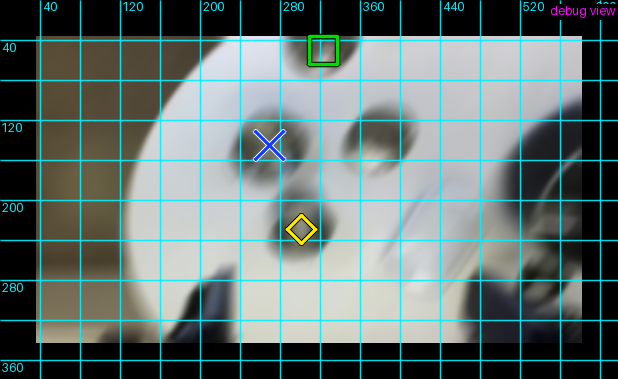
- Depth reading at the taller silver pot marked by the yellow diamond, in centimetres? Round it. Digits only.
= 67
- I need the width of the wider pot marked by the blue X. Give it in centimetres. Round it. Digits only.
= 10
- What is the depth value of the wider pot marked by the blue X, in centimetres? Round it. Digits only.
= 62
